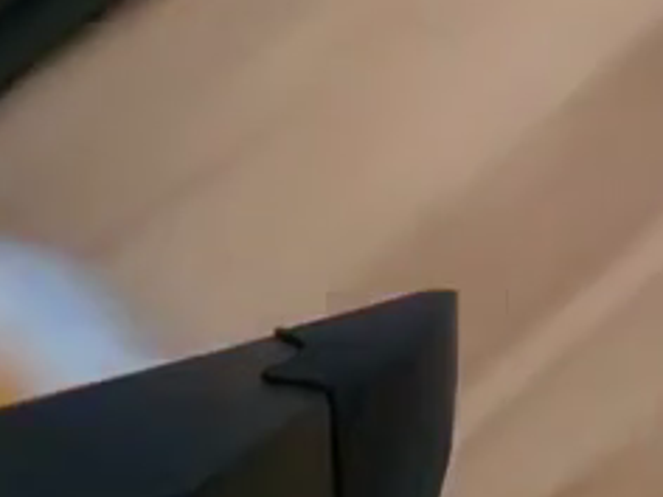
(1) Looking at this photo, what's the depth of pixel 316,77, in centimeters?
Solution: About 26.4 cm from the camera.
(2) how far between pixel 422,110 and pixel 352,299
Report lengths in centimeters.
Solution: My estimate is 5.8 cm.
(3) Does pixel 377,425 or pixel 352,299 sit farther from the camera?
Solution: Pixel 352,299 is further.
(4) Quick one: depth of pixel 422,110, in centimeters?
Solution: Depth: 26.5 cm.
